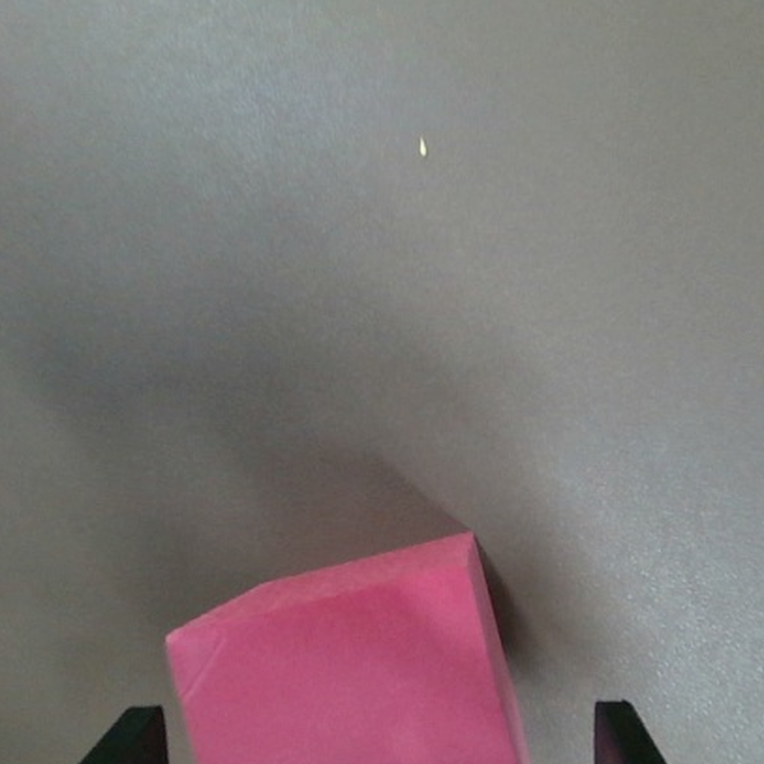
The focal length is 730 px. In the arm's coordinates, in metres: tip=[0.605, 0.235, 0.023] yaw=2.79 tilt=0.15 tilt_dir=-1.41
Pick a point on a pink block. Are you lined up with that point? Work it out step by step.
Pink block: at (353, 719)
Going straight down, the gripper lands at: (382, 714)
Gap right in the image ≈ 0.000 m
Gap up in the image ≈ 0.011 m
Image right, in the arm's axes = (cos(yaw), sin(yaw)) = (cos(2.79), sin(2.79)) = (-0.939, 0.344)
Image up, in the arm's axes = (-sin(yaw), cos(yaw)) = (-0.344, -0.939)
Move = gap right × image right + gap up × image up = 0.000 × (-0.939, 0.344) + 0.011 × (-0.344, -0.939) = (-0.004, -0.010) m
Target = tip + move = (0.605, 0.235) + (-0.004, -0.010) = (0.601, 0.225) m
Length of the move = √((-0.004)² + (-0.010)²) = 0.011 m
Lined up (within 0.02 m)? 0.011 < 0.02, so yes
